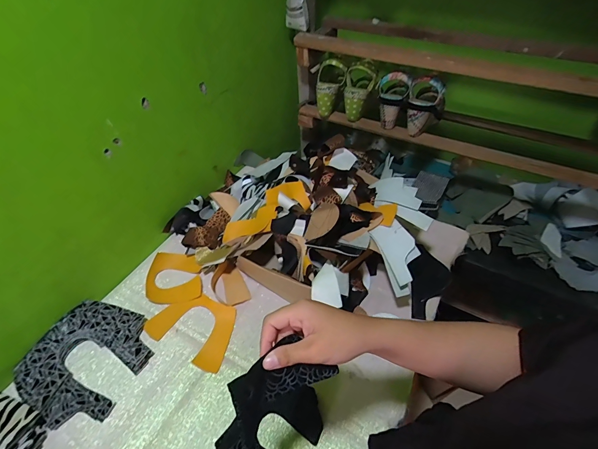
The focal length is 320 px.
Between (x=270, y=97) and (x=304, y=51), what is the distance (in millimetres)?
174

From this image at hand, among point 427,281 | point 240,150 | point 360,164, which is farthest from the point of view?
point 360,164

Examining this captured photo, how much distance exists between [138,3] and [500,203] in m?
1.002

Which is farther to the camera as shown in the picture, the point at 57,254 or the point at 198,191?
the point at 198,191

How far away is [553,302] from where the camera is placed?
80.3 centimetres

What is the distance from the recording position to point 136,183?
0.649 meters

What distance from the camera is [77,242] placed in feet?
1.947

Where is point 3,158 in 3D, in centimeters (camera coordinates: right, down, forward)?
(-41.2, -9.2, 45.4)

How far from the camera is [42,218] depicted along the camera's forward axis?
528 mm

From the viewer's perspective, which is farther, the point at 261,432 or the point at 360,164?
the point at 360,164

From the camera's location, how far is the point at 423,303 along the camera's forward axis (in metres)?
0.656

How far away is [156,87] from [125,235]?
30.5 centimetres

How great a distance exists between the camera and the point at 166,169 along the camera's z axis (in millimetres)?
705

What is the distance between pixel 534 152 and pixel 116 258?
3.619 feet

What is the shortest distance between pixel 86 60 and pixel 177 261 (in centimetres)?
41.0

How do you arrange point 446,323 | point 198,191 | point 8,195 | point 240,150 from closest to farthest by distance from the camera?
point 446,323, point 8,195, point 198,191, point 240,150

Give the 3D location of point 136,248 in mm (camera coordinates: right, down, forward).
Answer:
(-357, 52, 715)

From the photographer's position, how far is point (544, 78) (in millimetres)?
631

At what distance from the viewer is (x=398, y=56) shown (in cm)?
74.8

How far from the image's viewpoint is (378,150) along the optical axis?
125.0cm

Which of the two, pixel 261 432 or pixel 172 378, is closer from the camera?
pixel 261 432

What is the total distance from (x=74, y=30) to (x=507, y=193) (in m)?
1.085

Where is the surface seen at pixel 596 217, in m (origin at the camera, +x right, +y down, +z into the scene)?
(0.864, -0.019, 0.934)
